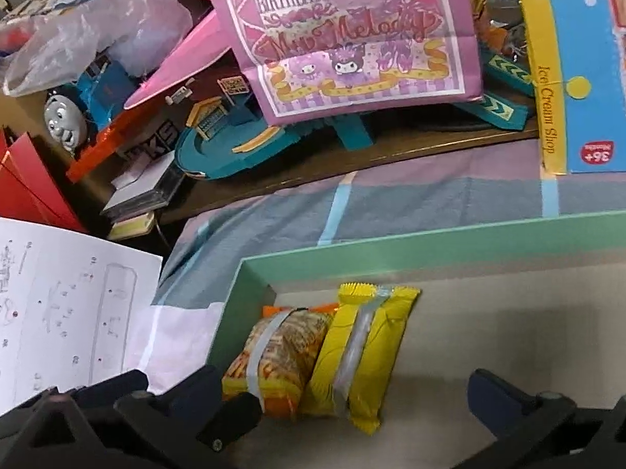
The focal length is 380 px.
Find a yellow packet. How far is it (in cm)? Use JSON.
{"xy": [359, 354], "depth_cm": 25.6}
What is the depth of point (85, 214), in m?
0.55
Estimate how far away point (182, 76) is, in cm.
33.1
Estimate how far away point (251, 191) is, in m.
0.46
